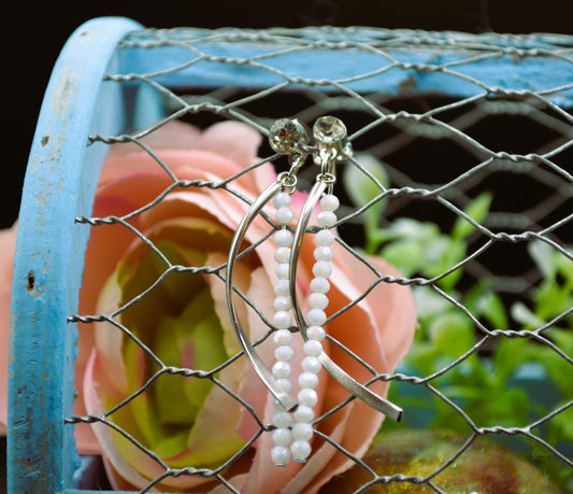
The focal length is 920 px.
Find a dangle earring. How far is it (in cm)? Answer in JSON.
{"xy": [287, 294], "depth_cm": 18.8}
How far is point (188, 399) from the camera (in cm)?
20.3
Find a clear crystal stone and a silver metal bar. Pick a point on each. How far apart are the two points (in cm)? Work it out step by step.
Clear crystal stone: at (287, 136), depth ≈ 18.9 cm
Silver metal bar: at (302, 323), depth ≈ 18.6 cm
Difference across the image ≈ 3.8 cm
Depth difference = 18.9 - 18.6 = 0.3 cm
Total distance = √(difference across the image² + depth difference²) = √(3.8² + 0.3²) = 3.8 cm
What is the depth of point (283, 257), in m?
0.188
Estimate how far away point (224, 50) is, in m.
0.231
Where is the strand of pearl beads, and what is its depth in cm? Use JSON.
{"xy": [282, 329], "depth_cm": 18.6}
